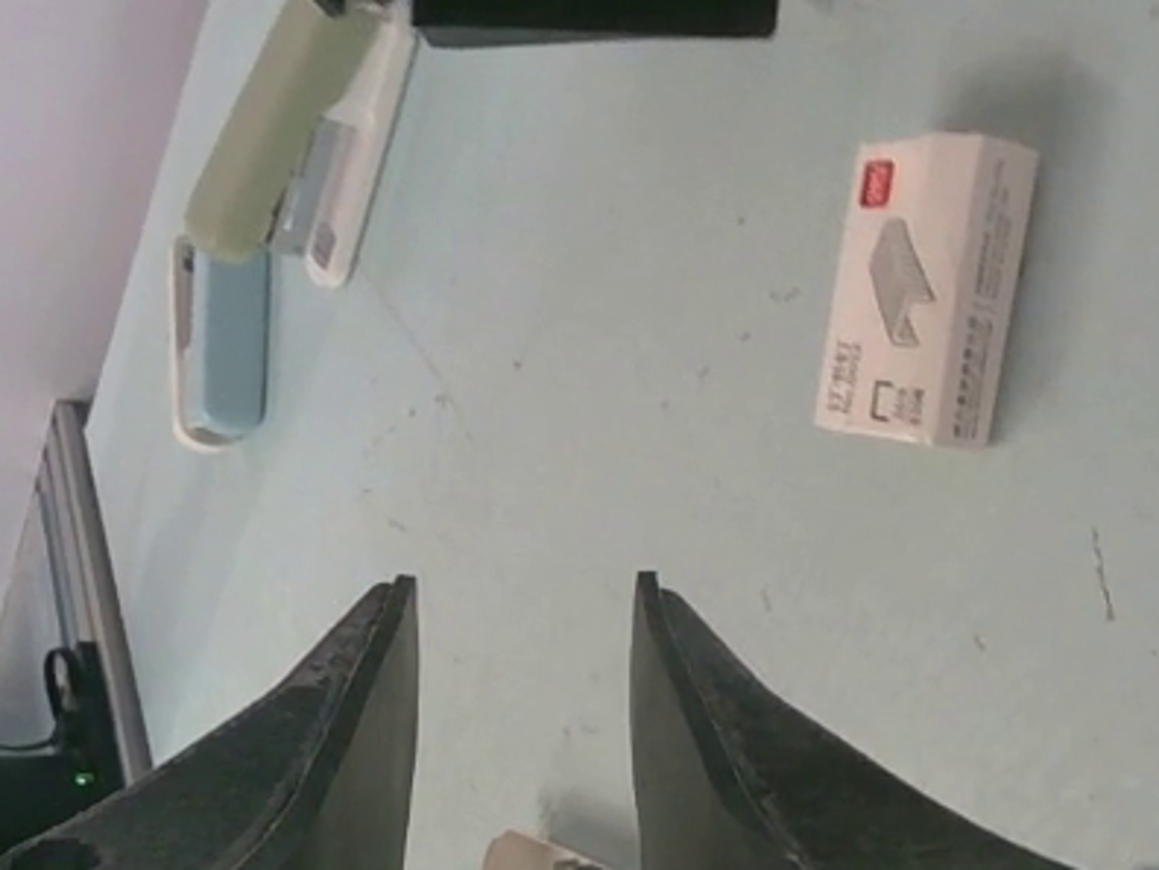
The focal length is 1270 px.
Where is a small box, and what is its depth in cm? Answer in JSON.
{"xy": [940, 186], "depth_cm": 21.9}
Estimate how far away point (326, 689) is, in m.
0.105
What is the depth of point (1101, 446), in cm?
20.9
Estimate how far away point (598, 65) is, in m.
0.346
